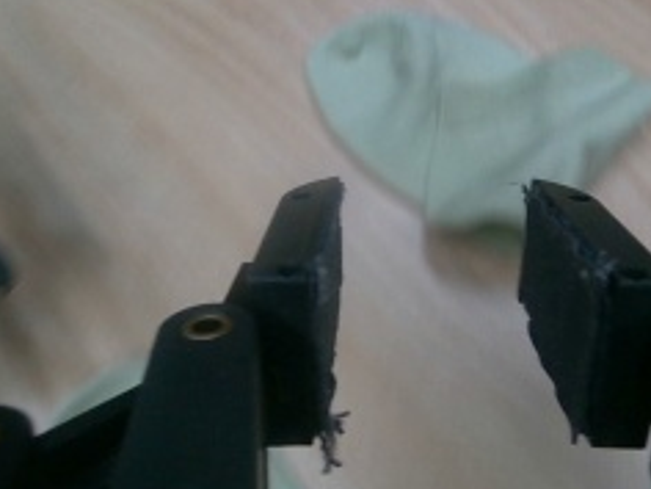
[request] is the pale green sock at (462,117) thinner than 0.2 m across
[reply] Yes.
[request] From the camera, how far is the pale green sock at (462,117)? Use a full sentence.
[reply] Along the camera's viewing axis, the pale green sock at (462,117) is 0.231 m out.
